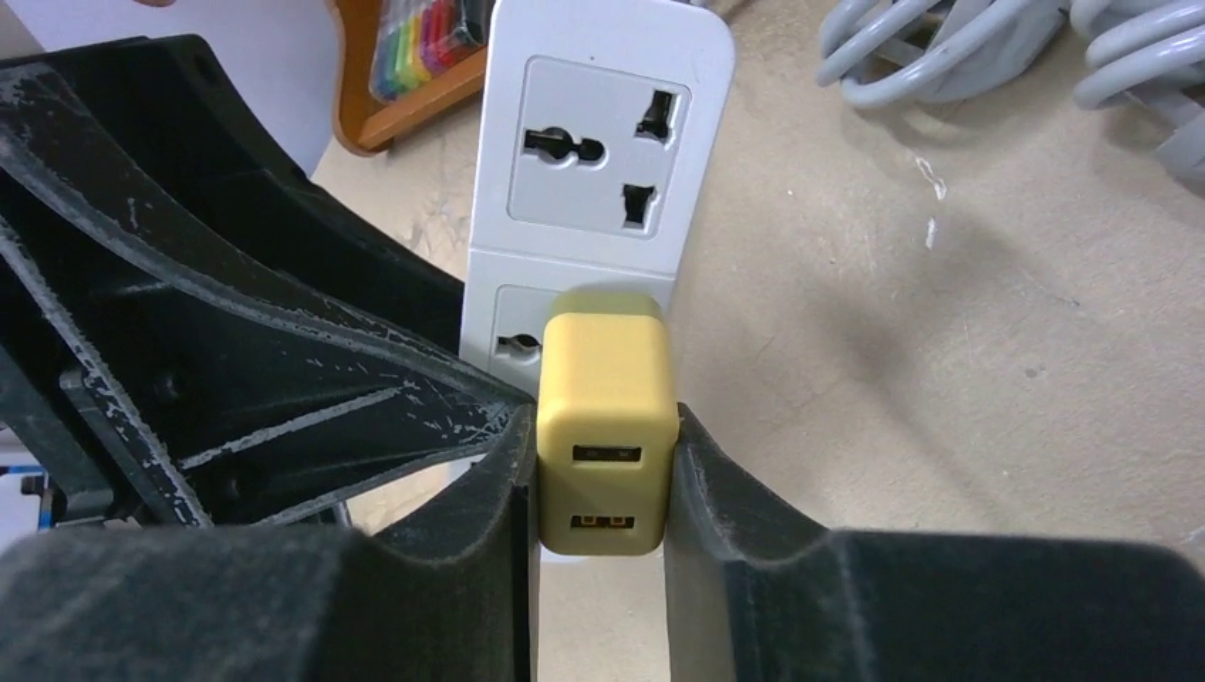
(1) Is the yellow plug more than 0.06 m wide from edge to edge? Return a boolean.
Solution: false
(2) With the yellow plug as the fixed target, is the white power strip moved down or up in the image?
Solution: down
